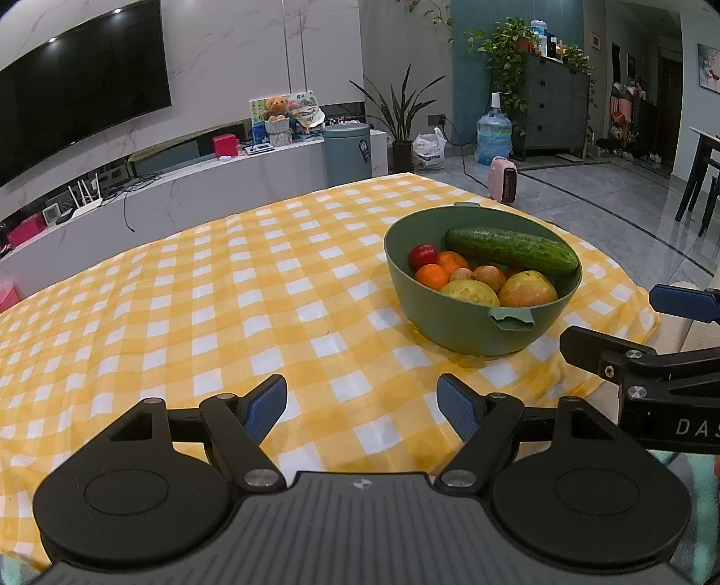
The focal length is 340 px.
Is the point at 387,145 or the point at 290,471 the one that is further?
the point at 387,145

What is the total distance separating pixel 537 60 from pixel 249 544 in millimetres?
3143

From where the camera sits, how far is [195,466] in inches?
2.36

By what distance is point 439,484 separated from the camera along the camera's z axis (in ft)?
0.197

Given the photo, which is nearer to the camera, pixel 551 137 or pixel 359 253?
pixel 359 253

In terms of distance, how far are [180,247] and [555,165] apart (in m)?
2.977

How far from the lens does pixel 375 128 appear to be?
2.102 m

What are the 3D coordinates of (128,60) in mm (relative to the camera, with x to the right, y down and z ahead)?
(-1218, -1264, 1081)

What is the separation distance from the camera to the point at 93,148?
4.282 feet

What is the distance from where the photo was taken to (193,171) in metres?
1.531

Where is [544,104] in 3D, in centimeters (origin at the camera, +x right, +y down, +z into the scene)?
(159.6, -171.5, 221.7)

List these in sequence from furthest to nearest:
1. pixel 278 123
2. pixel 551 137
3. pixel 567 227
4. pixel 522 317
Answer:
pixel 551 137, pixel 278 123, pixel 567 227, pixel 522 317

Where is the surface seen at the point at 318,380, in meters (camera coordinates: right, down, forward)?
(-0.038, 0.070, 0.292)

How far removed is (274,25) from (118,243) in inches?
60.31

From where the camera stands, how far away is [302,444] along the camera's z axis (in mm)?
238

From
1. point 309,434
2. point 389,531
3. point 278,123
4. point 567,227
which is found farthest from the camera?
point 278,123

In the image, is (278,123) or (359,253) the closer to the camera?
(359,253)

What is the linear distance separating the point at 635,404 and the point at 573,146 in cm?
366.6

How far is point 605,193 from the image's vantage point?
1889 millimetres

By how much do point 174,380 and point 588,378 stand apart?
423 millimetres

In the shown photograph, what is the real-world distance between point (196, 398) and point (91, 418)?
124mm

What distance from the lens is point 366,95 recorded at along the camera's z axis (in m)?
1.869

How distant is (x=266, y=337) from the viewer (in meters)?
0.340
